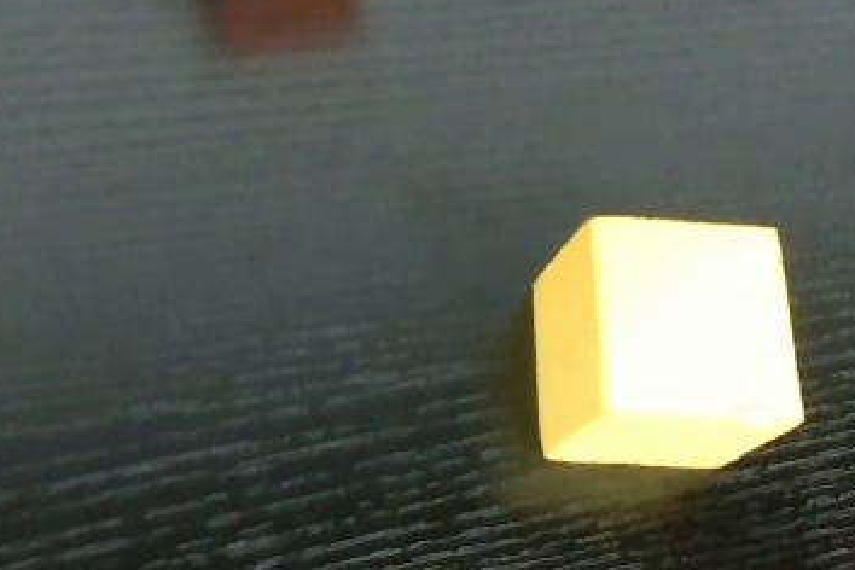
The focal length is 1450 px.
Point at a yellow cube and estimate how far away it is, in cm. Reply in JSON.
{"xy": [667, 368], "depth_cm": 25.4}
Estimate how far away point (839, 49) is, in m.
0.338
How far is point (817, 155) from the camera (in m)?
0.324
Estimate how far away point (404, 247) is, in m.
0.293
